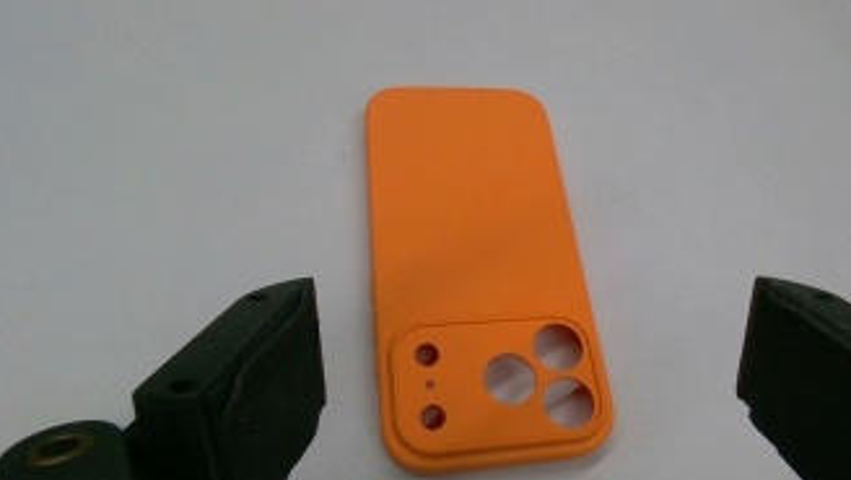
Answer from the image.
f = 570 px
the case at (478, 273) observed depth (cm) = 19.9
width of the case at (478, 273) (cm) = 7.6
